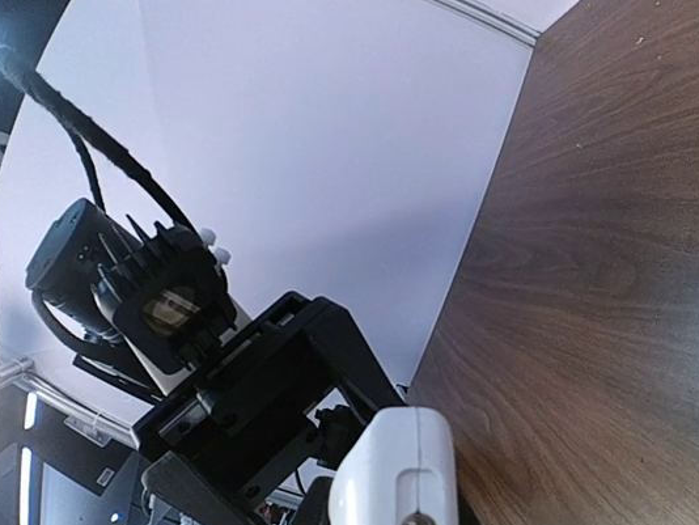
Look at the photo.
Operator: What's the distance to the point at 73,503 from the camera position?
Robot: 363.1 centimeters from the camera.
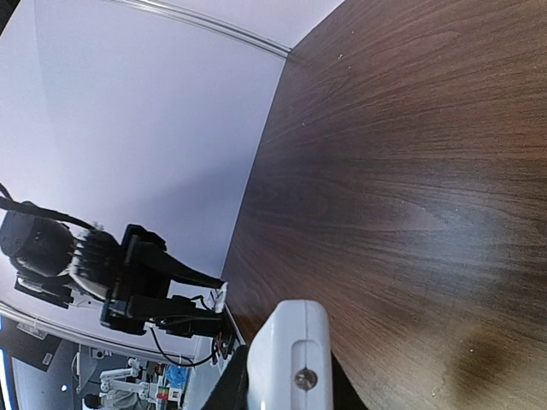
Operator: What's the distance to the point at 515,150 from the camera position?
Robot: 14.5 centimeters from the camera.
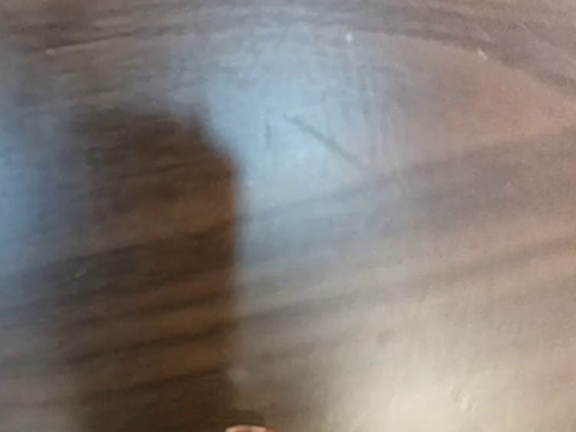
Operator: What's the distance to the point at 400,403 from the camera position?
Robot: 9.5 centimeters from the camera.
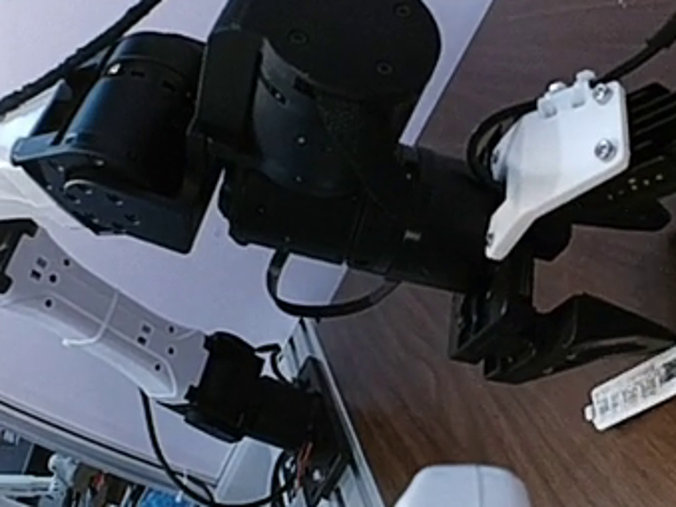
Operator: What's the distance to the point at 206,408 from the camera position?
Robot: 57.0 centimeters from the camera.
